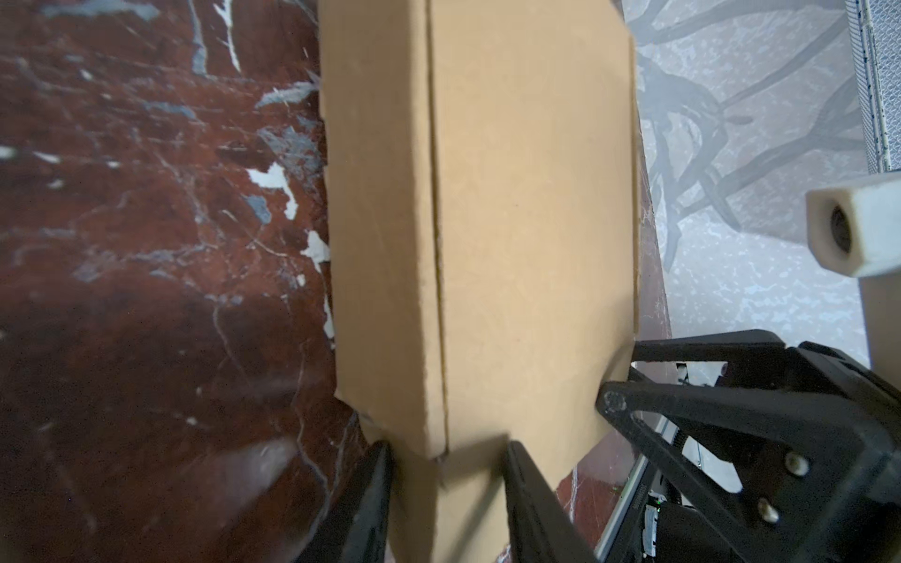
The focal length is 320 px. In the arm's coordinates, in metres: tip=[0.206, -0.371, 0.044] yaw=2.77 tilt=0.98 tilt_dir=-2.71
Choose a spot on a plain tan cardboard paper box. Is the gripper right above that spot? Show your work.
Plain tan cardboard paper box: at (480, 112)
Where the gripper would land: (446, 463)
Error right in the image ≈ -0.013 m (measured in the arm's xy plane; from this camera angle, the point appears right of the landing spot)
Error up in the image ≈ 0.088 m
Image right, in the arm's axes = (cos(yaw), sin(yaw)) = (cos(2.77), sin(2.77)) = (-0.932, 0.363)
Image up, in the arm's axes = (-sin(yaw), cos(yaw)) = (-0.363, -0.932)
Move = error right × image right + error up × image up = -0.013 × (-0.932, 0.363) + 0.088 × (-0.363, -0.932) = (-0.020, -0.087) m
Goal = tip + move = (0.206, -0.371) + (-0.020, -0.087) = (0.186, -0.458) m
Length of the move = √((-0.020)² + (-0.087)²) = 0.089 m
Lined up (within 0.02 m)? 0.089 ≥ 0.02, so no
